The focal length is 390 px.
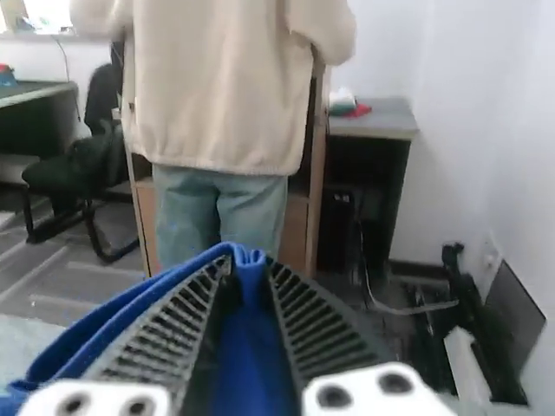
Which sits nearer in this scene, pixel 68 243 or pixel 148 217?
pixel 148 217

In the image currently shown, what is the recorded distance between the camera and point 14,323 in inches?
18.03

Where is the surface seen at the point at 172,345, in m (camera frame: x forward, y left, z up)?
(0.090, 0.023, -0.032)

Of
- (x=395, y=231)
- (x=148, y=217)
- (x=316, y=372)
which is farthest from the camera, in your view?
(x=395, y=231)

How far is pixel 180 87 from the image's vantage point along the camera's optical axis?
0.78 m

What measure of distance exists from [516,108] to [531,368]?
0.77 m

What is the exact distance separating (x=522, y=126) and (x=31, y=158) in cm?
205.0

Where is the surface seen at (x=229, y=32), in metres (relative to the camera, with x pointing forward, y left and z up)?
(0.713, 0.078, 0.310)

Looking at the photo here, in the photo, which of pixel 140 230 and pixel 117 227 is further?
pixel 117 227

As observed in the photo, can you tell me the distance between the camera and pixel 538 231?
3.292 ft

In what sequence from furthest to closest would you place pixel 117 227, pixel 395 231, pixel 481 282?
pixel 117 227
pixel 395 231
pixel 481 282

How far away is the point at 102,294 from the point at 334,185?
0.96 m

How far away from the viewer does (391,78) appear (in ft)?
4.62

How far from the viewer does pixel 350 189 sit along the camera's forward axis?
1.45m

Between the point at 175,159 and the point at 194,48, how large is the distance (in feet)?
0.74

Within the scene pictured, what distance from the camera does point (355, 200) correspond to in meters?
1.48

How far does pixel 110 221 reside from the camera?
1.95m

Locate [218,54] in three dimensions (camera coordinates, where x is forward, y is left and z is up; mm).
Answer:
(739, 102, 281)

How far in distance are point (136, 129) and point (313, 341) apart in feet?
2.76

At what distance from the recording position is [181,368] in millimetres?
84

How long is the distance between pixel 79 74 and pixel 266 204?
1484 mm

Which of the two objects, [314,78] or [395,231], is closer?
[314,78]

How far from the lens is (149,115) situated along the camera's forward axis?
2.631ft
